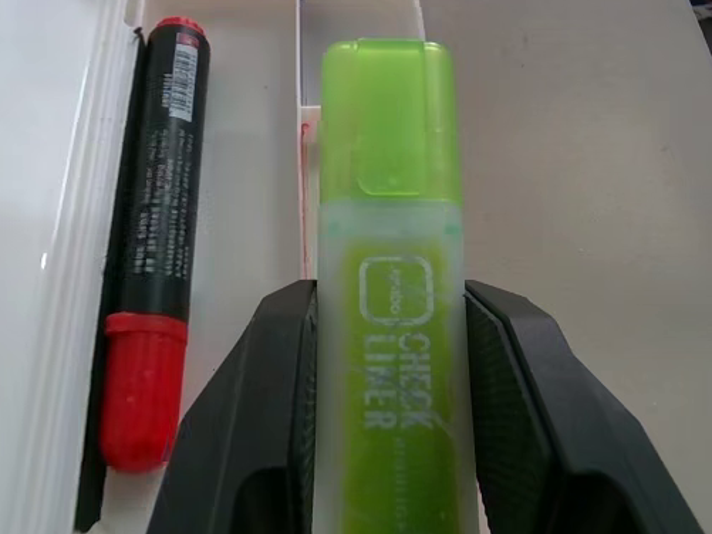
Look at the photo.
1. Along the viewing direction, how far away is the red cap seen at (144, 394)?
5.1 inches
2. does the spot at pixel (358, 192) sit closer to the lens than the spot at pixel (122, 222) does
yes
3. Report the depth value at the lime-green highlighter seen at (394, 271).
3.5 inches
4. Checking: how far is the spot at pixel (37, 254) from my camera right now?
4.9 inches
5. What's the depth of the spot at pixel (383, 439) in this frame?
3.2 inches
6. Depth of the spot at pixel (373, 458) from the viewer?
3.2 inches
